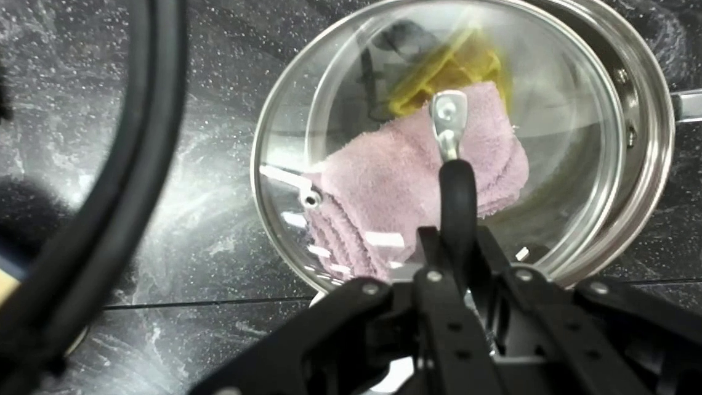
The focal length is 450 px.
depth from camera for the point at [657, 21]
In meters, please.
0.270m
How much farther from the camera is the point at [104, 85] than the point at [441, 236]? In meters, please.
0.203m
What distance is the point at [146, 370] from the camera at? In meters, please.
0.498m
Depth to the point at [592, 328], please. In meters, please.
0.094m
